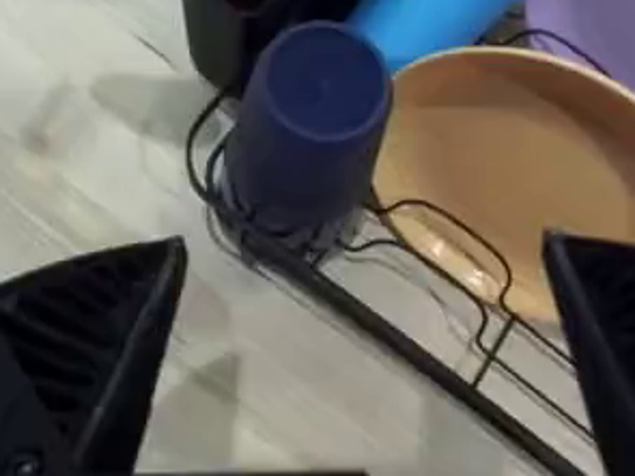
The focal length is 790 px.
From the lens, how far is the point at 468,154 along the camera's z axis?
0.40 meters

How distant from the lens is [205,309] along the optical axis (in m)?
0.43

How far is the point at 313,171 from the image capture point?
313mm

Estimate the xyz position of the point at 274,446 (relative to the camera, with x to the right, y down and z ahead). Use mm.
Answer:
(-22, 109, 422)

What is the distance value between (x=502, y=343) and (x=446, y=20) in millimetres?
187

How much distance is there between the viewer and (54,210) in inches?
16.87

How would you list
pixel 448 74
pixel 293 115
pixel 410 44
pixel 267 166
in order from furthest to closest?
pixel 410 44, pixel 448 74, pixel 267 166, pixel 293 115

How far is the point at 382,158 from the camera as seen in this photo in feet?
1.36

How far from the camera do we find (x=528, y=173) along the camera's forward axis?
1.262 feet

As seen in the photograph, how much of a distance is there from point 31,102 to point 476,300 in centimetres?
26.7

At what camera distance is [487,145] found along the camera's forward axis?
0.38m

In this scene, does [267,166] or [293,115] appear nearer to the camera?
[293,115]

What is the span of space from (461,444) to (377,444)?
48 mm

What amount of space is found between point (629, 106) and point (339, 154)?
4.69 inches

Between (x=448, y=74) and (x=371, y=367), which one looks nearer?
(x=448, y=74)

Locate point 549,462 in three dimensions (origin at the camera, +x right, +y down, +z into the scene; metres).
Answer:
(0.105, 0.101, 0.360)

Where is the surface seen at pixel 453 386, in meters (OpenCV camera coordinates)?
(0.060, 0.065, 0.352)

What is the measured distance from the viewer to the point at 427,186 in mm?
419

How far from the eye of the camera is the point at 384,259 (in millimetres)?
457

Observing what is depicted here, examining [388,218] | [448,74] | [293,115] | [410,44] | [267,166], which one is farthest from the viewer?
[388,218]

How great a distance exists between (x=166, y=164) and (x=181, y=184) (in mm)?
14

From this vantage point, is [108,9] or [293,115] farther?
[108,9]

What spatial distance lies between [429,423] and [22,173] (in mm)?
259
